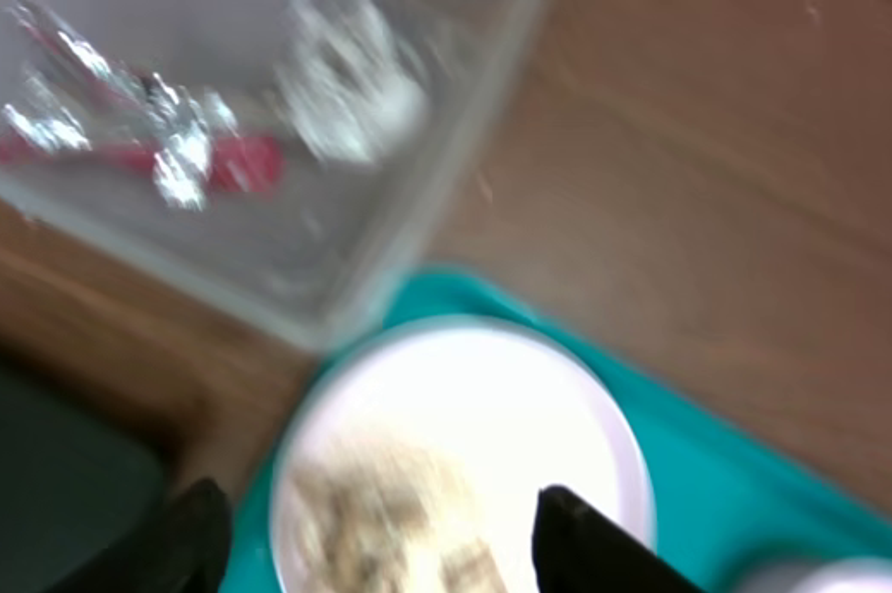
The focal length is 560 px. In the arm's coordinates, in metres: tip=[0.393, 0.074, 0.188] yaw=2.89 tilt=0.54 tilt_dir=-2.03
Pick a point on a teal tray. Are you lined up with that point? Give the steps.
Teal tray: pixel (747, 511)
Going straight down, the gripper lands at: (337, 404)
Gap right in the image: about 0.228 m
Gap up in the image: about -0.061 m
Image right, in the arm's axes = (cos(yaw), sin(yaw)) = (cos(2.89), sin(2.89)) = (-0.969, 0.249)
Image up, in the arm's axes = (-sin(yaw), cos(yaw)) = (-0.249, -0.969)
Move = gap right * image right + gap up * image up = 0.228 * (-0.969, 0.249) + (-0.061) * (-0.249, -0.969) = (-0.206, 0.116) m
Goal = tip + move = (0.393, 0.074) + (-0.206, 0.116) = (0.187, 0.190) m
Length of the move = sqrt((-0.206)^2 + 0.116^2) = 0.236 m
Lined up (within 0.02 m)? 0.236 >= 0.02, so no
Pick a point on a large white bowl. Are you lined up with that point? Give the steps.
Large white bowl: pixel (464, 388)
Going straight down, the gripper lands at: (337, 404)
Gap right in the image: about 0.065 m
Gap up in the image: about 0.007 m
Image right, in the arm's axes = (cos(yaw), sin(yaw)) = (cos(2.89), sin(2.89)) = (-0.969, 0.249)
Image up, in the arm's axes = (-sin(yaw), cos(yaw)) = (-0.249, -0.969)
Move = gap right * image right + gap up * image up = 0.065 * (-0.969, 0.249) + 0.007 * (-0.249, -0.969) = (-0.065, 0.009) m
Goal = tip + move = (0.393, 0.074) + (-0.065, 0.009) = (0.328, 0.083) m
Length of the move = sqrt((-0.065)^2 + 0.009^2) = 0.066 m
Lined up (within 0.02 m)? 0.066 >= 0.02, so no
